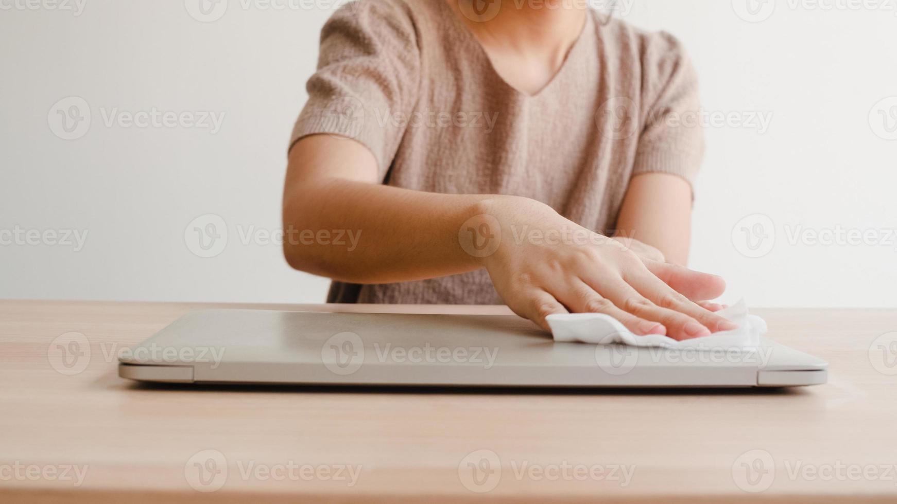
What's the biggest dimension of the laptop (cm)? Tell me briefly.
The true length of the laptop, not its pixel size, is 31.3 centimeters.
